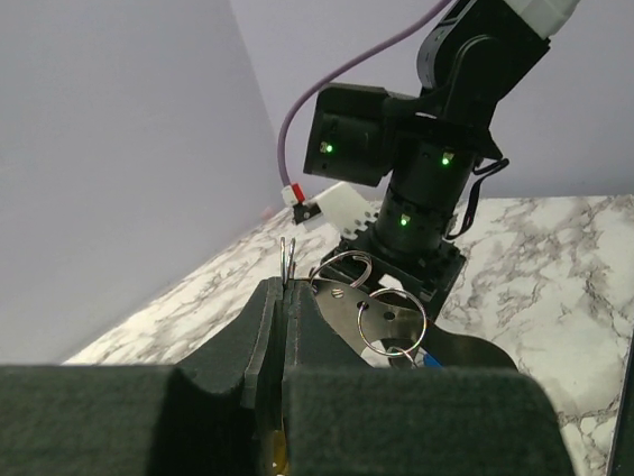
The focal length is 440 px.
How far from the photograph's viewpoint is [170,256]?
84.5 cm

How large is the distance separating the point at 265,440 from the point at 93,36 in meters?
0.813

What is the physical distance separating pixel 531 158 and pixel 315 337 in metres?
0.740

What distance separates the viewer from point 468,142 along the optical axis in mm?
299

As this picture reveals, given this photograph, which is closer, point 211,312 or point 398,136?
point 398,136

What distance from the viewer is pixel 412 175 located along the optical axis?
0.317 metres

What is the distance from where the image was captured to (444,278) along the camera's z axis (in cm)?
36.3

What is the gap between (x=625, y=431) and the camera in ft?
1.103

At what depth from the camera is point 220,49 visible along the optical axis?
910 mm

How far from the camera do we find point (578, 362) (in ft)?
1.323

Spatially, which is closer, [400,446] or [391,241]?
[400,446]

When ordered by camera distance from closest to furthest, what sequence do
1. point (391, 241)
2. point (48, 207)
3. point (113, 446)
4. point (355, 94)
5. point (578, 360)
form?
point (113, 446) → point (355, 94) → point (391, 241) → point (578, 360) → point (48, 207)

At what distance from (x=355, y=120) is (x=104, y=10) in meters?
0.647

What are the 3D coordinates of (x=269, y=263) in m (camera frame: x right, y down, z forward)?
(-0.086, 0.046, 0.800)

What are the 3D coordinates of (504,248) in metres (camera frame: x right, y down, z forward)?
(0.259, 0.015, 0.612)

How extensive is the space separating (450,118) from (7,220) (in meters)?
0.651

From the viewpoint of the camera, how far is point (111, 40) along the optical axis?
73.8cm
